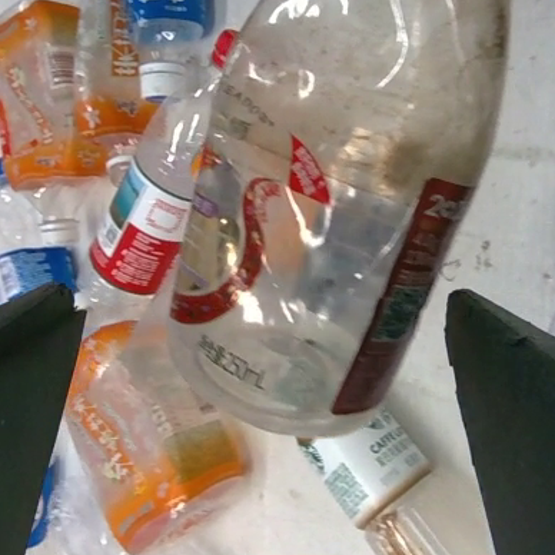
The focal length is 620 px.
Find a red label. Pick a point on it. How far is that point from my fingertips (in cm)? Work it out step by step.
Where the fingertips would meet: pixel (258, 300), depth ≈ 14.9 cm
Red label: pixel (445, 196), depth ≈ 11.7 cm
Forward = object depth − fingertip depth = 11.7 − 14.9 = -3.2 cm
Right of the fingertips ≈ 3.6 cm
Down from the fingertips ≈ -2.3 cm
Total distance = √(forward² + right² + down²) = √((-3.2)² + 3.6² + (-2.3)²) = 5.3 cm
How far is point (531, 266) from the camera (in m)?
0.31
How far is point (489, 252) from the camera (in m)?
0.32
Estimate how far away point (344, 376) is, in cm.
12.6
